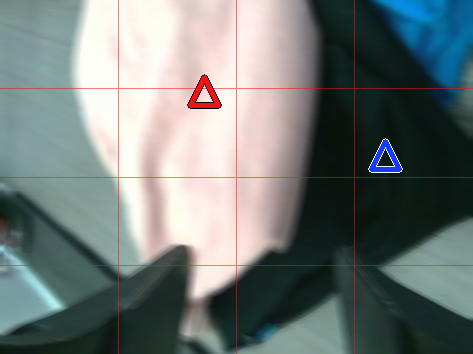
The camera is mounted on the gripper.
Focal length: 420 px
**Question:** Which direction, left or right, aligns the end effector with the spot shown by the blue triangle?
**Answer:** Horizontally, the spot shown by the blue triangle is offset from the gripper to the right.

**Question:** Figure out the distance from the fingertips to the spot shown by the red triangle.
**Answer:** The gap between the jaw tips and the spot shown by the red triangle is about 13.4 cm.

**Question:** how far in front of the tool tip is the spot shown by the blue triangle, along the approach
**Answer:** Looking down the gripper's axis, the fingertips are behind the spot shown by the blue triangle by 6.7 cm.

